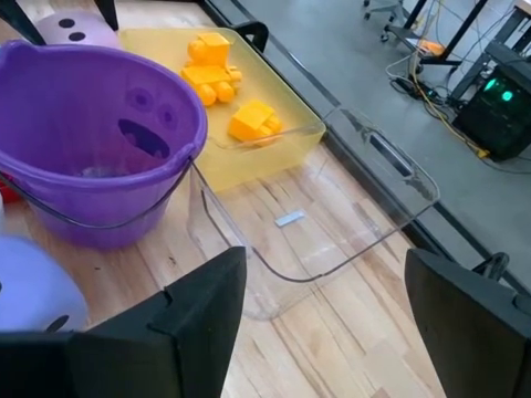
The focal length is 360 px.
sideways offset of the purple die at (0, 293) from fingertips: left 7.7 inches
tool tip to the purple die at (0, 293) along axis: 3.7 inches
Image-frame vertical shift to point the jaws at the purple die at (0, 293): down
